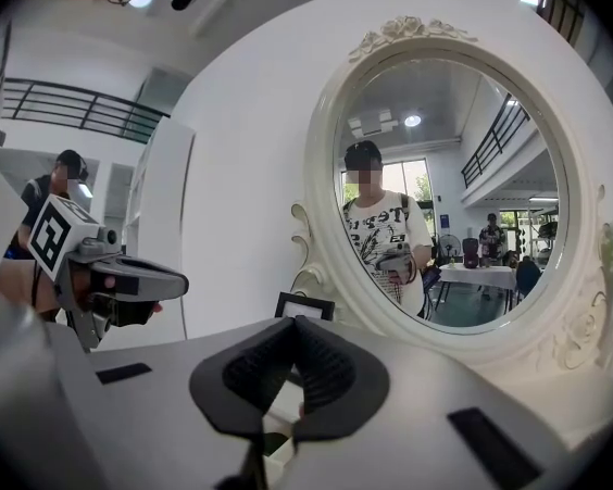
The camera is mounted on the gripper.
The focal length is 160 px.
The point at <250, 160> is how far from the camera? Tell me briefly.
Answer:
Depth: 489 mm.
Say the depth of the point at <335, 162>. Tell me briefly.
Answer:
About 292 mm.
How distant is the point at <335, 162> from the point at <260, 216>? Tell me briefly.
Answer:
I'd say 263 mm.
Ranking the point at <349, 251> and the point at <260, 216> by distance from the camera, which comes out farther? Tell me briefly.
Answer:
The point at <260, 216>, I'd say.
